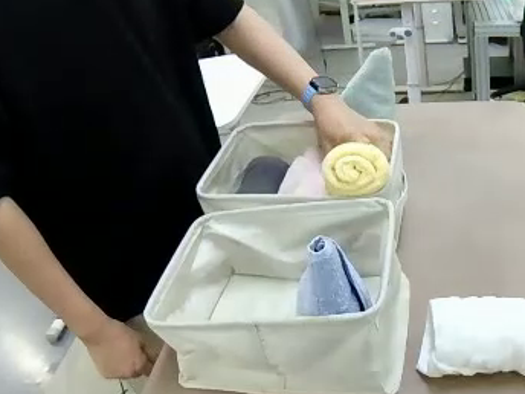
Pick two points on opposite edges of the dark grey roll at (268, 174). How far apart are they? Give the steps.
Physical span ≈ 7.6 cm
Edge pixels: (241, 174), (286, 174)
Span in pixels = 286 − 241 = 45 px
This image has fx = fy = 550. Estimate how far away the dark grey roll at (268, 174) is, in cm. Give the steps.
Distance = focal length × physical span ÷ span in pixels = 550 × 7.6 ÷ 45 = 92.9 cm
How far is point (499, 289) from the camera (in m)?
0.718
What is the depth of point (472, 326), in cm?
58.5
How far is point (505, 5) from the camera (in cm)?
218.8
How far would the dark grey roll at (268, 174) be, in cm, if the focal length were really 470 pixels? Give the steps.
Distance = focal length × physical span ÷ span in pixels = 470 × 7.6 ÷ 45 = 79.4 cm
